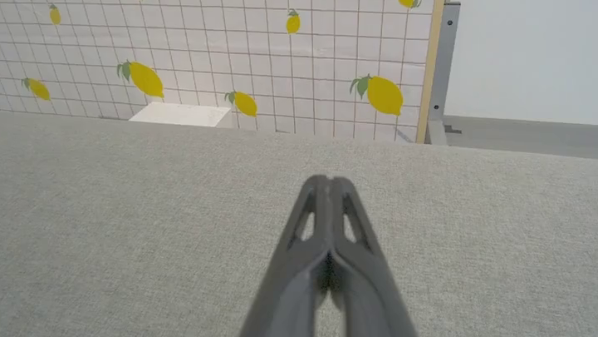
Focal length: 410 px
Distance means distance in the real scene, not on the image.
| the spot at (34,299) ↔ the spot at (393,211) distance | 25.3 centimetres. |
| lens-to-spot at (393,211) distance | 32.2 centimetres. |
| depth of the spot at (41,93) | 114.8 centimetres. |
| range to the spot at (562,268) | 26.8 centimetres. |
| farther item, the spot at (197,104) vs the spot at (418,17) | The spot at (197,104). |
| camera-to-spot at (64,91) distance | 112.8 centimetres. |
